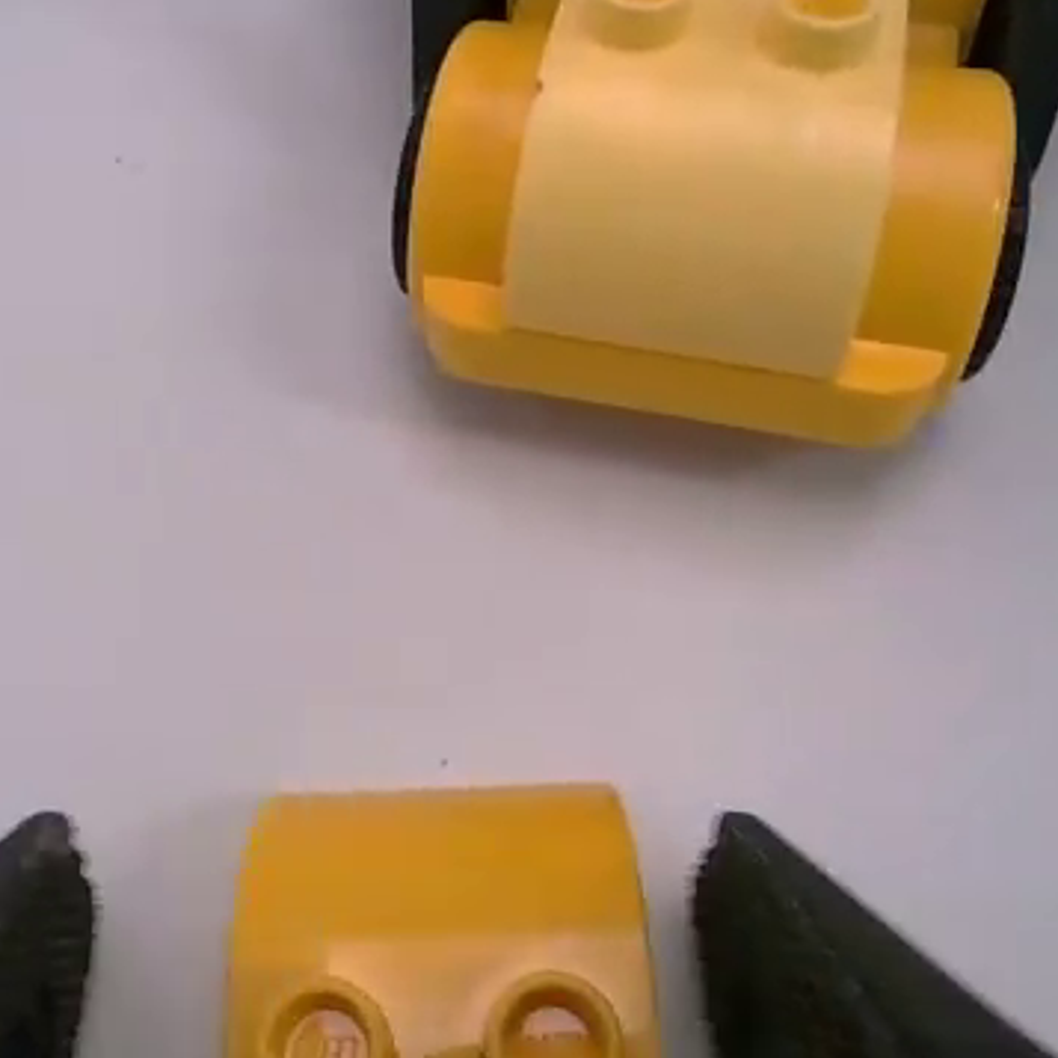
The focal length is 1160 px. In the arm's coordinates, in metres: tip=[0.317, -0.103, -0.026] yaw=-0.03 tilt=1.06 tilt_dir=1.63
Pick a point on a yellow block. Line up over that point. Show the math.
Yellow block: at (443, 988)
Spot straight below the gripper: (383, 878)
Offset right in the picture ≈ 0.005 m
Offset up in the picture ≈ -0.010 m
Picture right, in the arm's axes = (cos(yaw), sin(yaw)) = (cos(-0.03), sin(-0.03)) = (1.000, -0.030)
Picture up, in the arm's axes = (-sin(yaw), cos(yaw)) = (0.030, 1.000)
Move = offset right × picture right + offset up × picture up = 0.005 × (1.000, -0.030) + (-0.010) × (0.030, 1.000) = (0.005, -0.010) m
New position = tip + move = (0.317, -0.103) + (0.005, -0.010) = (0.322, -0.113) m
Length of the move = √(0.005² + (-0.010)²) = 0.011 m
Lined up already (within 0.02 m)? 0.011 < 0.02, so yes
